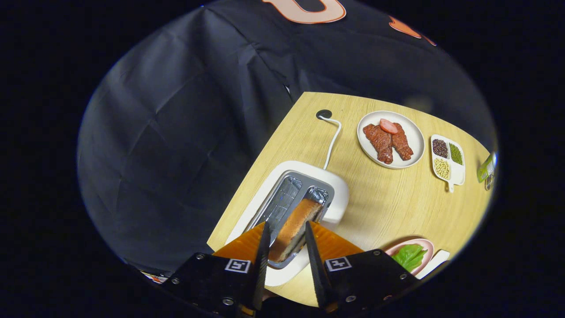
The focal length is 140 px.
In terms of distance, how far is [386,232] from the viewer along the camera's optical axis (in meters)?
0.238

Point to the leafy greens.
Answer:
[409, 256]

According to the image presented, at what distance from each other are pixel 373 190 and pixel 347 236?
0.139m

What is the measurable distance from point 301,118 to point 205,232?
0.925 m

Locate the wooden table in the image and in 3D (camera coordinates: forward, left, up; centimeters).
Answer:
[388, 203], at (26.9, -24.0, -10.5)

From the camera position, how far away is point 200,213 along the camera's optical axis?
68.9 centimetres

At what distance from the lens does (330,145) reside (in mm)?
388

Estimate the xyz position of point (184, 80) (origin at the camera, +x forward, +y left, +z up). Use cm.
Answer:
(40.9, 45.3, 42.7)

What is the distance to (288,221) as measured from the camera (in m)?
0.130

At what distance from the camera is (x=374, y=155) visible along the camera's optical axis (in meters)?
0.334

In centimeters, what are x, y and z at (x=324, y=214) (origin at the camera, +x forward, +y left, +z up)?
(16.6, -4.6, -7.1)

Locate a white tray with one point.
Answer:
[437,258]

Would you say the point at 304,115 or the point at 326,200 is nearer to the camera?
the point at 326,200

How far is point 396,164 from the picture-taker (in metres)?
0.294

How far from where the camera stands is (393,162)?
0.988 feet

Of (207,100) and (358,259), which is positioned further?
(207,100)

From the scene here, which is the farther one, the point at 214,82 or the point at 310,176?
the point at 214,82

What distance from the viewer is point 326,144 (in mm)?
418

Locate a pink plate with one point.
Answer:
(426,242)

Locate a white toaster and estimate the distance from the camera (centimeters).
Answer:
(337, 196), 17.2 centimeters

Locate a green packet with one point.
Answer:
(485, 168)

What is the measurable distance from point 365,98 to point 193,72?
2.483 feet
